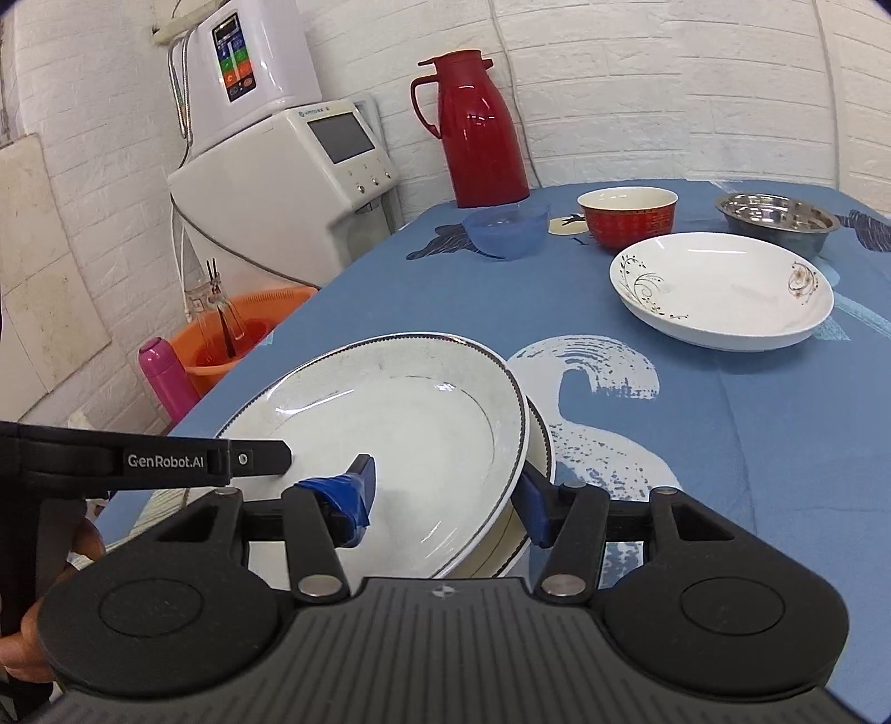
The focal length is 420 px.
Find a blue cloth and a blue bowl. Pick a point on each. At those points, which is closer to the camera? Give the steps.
Blue cloth: pixel (778, 438), depth ≈ 16.1 cm
Blue bowl: pixel (505, 232), depth ≈ 41.3 cm
Depths: 16.1 < 41.3
Answer: blue cloth
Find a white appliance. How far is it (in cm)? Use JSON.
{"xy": [289, 192], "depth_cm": 66.2}
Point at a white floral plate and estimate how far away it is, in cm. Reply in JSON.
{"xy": [731, 292], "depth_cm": 27.4}
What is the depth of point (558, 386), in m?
0.246
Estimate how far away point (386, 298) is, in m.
0.431
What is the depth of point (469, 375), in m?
0.179
